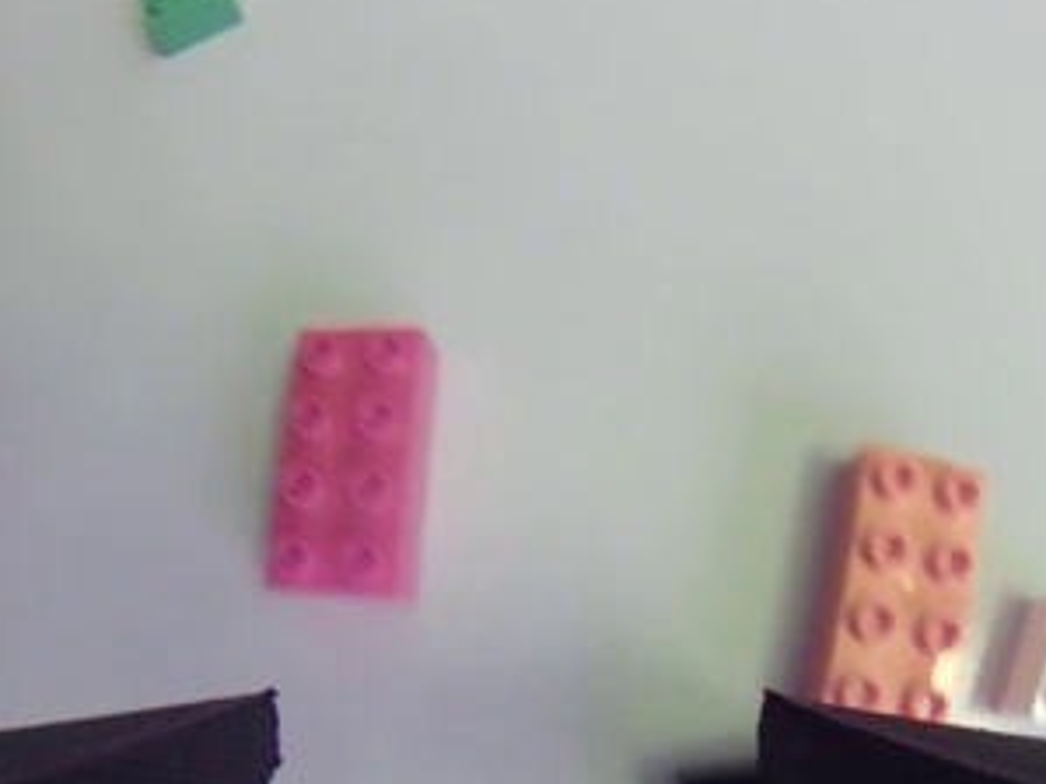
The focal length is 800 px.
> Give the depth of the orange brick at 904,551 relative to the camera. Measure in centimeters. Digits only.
15.6
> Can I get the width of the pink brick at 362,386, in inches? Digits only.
1.3
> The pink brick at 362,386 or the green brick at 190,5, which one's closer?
pink brick
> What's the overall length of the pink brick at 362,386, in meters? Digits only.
0.060
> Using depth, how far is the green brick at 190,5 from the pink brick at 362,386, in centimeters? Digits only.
16.7
